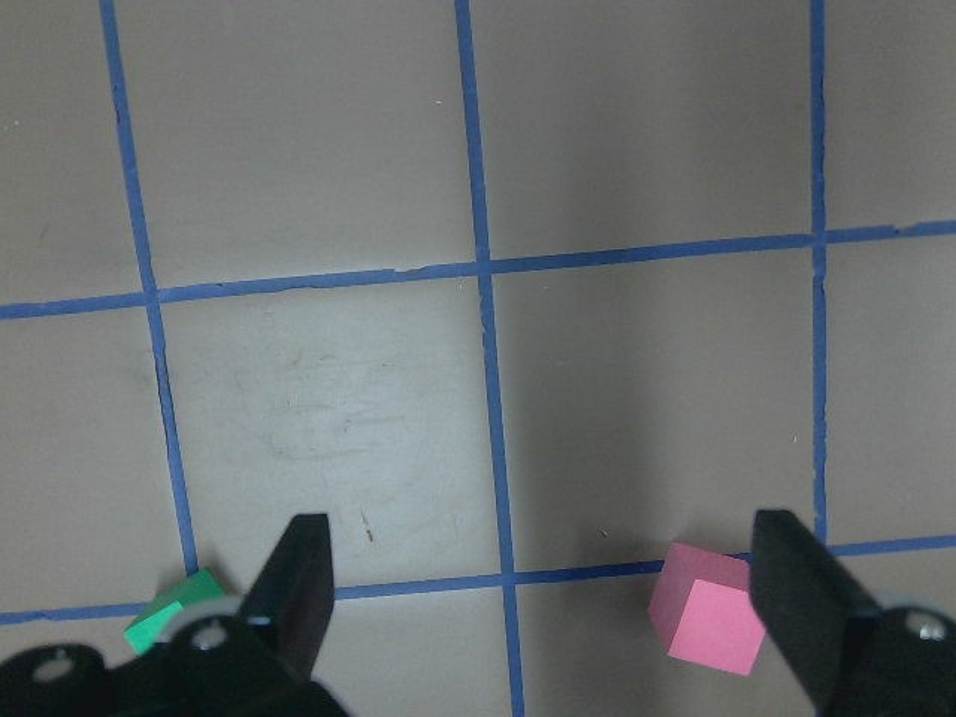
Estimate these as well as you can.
1. How distant is the pink cube from the gripper fingertips? Round it.
38 cm
